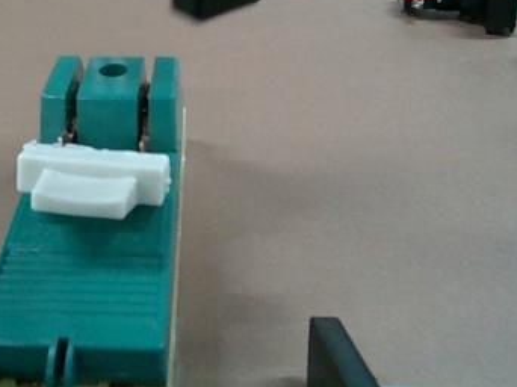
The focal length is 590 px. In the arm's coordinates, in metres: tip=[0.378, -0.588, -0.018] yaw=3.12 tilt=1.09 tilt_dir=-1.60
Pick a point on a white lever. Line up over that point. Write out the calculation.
White lever: pixel (94, 180)
Spot straight below the gripper: (137, 352)
Offset right in the picture ≈ -0.008 m
Offset up in the picture ≈ 0.009 m
Picture right, in the arm's axes = (cos(yaw), sin(yaw)) = (cos(3.12), sin(3.12)) = (-1.000, 0.022)
Picture up, in the arm's axes = (-sin(yaw), cos(yaw)) = (-0.022, -1.000)
Move = offset right * picture right + offset up * picture up = -0.008 * (-1.000, 0.022) + 0.009 * (-0.022, -1.000) = (0.008, -0.009) m
New position = tip + move = (0.378, -0.588) + (0.008, -0.009) = (0.386, -0.597) m
Length of the move = sqrt(0.008^2 + (-0.009)^2) = 0.012 m
Lined up before the move (within 0.02 m)? 0.012 < 0.02, so yes
